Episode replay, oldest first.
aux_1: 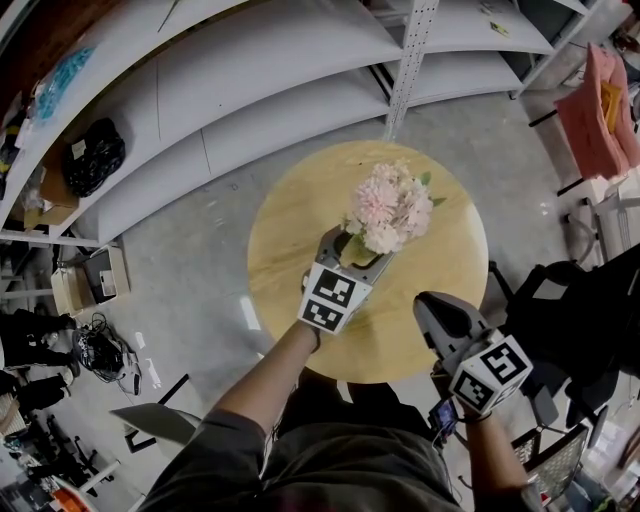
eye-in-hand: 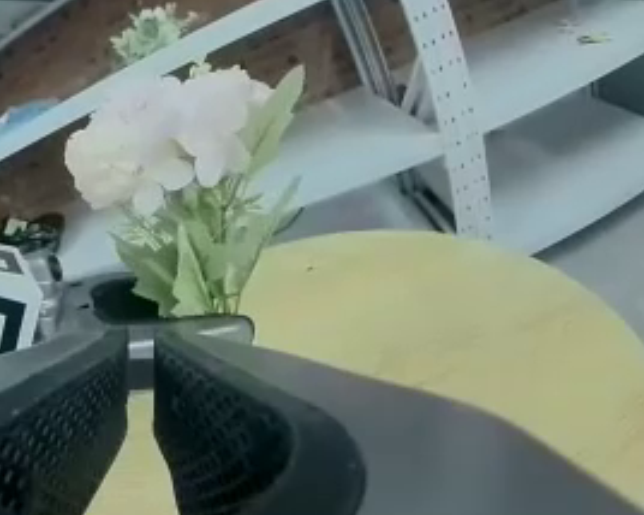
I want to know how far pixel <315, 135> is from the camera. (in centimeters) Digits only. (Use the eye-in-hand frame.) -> 114.5
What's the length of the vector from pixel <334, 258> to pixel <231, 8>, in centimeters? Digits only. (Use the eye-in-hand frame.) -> 115.0
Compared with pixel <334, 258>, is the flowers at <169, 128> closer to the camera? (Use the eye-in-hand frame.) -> yep
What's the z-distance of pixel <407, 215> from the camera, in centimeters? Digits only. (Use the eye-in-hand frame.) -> 148.5
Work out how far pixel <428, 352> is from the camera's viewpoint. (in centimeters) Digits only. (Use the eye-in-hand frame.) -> 35.7
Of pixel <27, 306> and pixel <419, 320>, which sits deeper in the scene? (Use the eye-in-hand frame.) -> pixel <419, 320>
